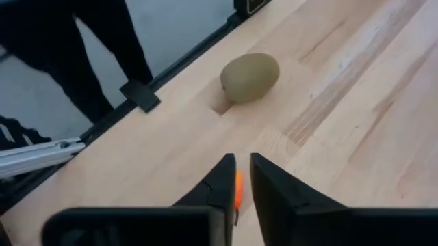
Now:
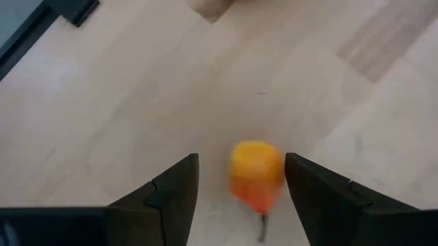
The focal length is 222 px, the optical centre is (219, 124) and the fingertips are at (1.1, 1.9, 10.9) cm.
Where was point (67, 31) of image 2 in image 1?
[140, 115]
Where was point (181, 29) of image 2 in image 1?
[204, 118]
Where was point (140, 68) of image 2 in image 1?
[180, 137]
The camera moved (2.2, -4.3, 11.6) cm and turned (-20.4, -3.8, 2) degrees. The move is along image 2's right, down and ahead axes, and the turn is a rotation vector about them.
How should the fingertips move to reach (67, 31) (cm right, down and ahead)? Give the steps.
In image 1: (140, 115)
Lens distortion: small
Corrected for the turn = (140, 115) rotated by (20.4, 3.8, -2) degrees = (149, 35)
Parallax in x = 149 - 67 = 82 px
Pixels from centre = 149 - 219 = -70 px
Depth = (focal length * move right - pixels from centre * move ahead) / parallax = (222 * 2.2 - (-70) * 11.6) / 82 = (488.4 - (-812)) / 82 = 1300.4 / 82 = 15.9 cm
Right of the camera: about -11.1 cm
Down from the camera: about -6.8 cm
Offset = (right, down, depth) - fingertips = (-11.1, -6.8, 15.9) - (1.1, 1.9, 10.9) = (-12.2, -8.7, 5.0) cm
Between the fingers? no
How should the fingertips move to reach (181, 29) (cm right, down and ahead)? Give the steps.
In image 1: (204, 118)
Lens distortion: small
Corrected for the turn = (204, 118) rotated by (20.4, 3.8, -2) degrees = (217, 35)
Parallax in x = 217 - 181 = 36 px
Pixels from centre = 217 - 219 = -2 px
Depth = (focal length * move right - pixels from centre * move ahead) / parallax = (222 * 2.2 - (-2) * 11.6) / 36 = (488.4 - (-23.2)) / 36 = 511.6 / 36 = 14.2 cm
Right of the camera = (x - centre x) * depth / focal length = (181 - 219) * 14.2 / 222 = -2.4 cm
Down from the camera = (y - centre y) * depth / focal length = (29 - 124) * 14.2 / 222 = -6.1 cm
Offset = (right, down, depth) - fingertips = (-2.4, -6.1, 14.2) - (1.1, 1.9, 10.9) = (-3.5, -8.0, 3.3) cm
Between the fingers? no
